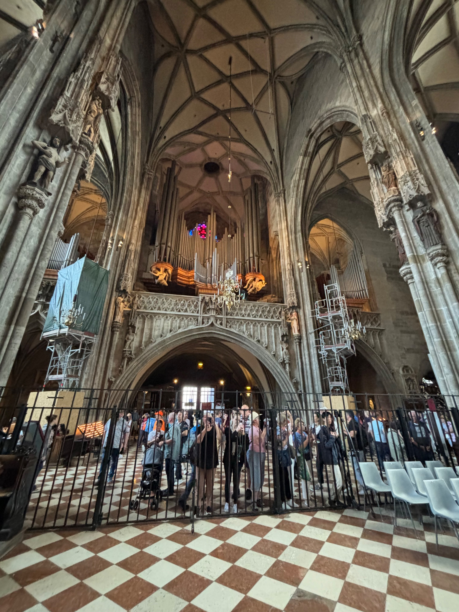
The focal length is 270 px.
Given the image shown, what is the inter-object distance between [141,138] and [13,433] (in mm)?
13040

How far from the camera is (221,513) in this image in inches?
151

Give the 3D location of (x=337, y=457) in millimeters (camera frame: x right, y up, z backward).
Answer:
(1693, -2370, -4191)

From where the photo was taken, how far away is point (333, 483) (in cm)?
417

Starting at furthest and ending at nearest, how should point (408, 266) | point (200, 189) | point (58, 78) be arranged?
point (200, 189) → point (408, 266) → point (58, 78)

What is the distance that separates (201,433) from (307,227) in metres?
12.3

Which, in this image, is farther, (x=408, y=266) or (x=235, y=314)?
(x=235, y=314)

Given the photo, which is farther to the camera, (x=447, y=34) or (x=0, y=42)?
(x=447, y=34)

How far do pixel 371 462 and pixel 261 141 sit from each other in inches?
638

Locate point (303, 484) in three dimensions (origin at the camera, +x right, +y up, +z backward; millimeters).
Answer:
(1504, -3614, -5438)

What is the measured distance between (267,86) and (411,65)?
6856 millimetres

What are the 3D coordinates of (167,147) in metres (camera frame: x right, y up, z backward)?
(-3.28, 8.42, -14.30)

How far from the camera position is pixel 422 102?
36.3ft

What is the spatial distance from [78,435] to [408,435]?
8315 millimetres

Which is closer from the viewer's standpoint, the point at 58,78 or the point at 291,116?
the point at 58,78

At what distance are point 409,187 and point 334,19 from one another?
8.63 metres

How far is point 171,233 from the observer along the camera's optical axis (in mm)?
13492

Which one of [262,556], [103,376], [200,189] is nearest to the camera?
[262,556]

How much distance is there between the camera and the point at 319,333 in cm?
1093

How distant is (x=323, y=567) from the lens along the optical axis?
8.32ft

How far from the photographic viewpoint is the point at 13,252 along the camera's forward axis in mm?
4027

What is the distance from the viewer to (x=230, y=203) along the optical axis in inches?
749

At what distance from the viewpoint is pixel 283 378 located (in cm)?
1054
